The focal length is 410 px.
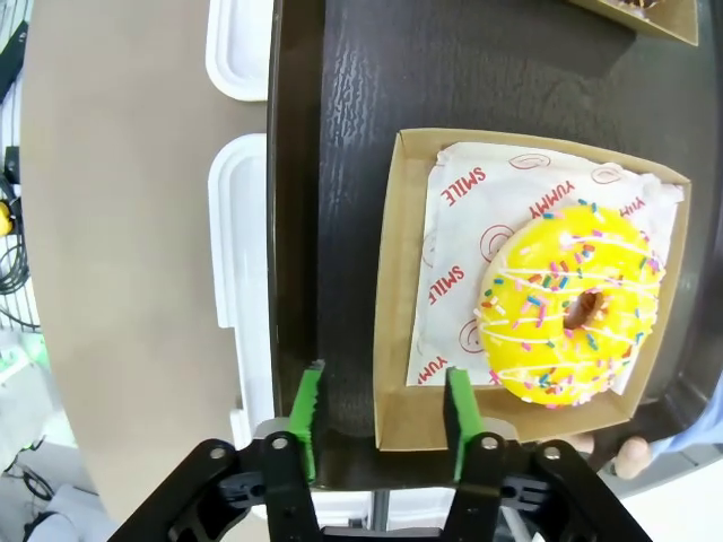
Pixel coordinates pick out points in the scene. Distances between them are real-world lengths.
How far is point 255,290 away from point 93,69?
29.6 cm

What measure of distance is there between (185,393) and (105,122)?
308 millimetres

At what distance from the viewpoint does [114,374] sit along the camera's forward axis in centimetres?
41.4

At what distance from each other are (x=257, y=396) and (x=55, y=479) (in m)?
2.032

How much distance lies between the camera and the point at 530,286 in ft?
0.491

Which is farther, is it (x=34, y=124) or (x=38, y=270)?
(x=38, y=270)

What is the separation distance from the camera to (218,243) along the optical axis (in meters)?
0.353

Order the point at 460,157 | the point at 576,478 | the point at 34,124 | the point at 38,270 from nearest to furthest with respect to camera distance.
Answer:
the point at 576,478 < the point at 460,157 < the point at 34,124 < the point at 38,270

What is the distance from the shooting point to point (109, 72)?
32.0cm

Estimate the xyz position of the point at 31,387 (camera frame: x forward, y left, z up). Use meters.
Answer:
(0.508, 0.556, -0.179)

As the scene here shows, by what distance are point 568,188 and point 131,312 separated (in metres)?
0.419

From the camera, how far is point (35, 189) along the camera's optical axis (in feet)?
1.132

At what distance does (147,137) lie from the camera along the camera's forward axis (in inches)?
13.57

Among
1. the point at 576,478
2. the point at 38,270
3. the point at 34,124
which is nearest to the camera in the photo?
the point at 576,478

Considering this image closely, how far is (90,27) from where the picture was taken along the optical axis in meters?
0.301

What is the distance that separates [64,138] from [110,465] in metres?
0.428

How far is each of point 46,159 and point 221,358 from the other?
0.300 metres

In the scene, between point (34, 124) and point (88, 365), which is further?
point (88, 365)

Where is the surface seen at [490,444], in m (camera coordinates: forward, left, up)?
(0.103, -0.035, -0.045)

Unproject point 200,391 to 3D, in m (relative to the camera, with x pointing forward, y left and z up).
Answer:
(0.426, 0.182, -0.124)

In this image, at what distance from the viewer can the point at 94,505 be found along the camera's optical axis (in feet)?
4.826

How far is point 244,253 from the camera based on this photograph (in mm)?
376

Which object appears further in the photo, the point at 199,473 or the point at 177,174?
the point at 177,174
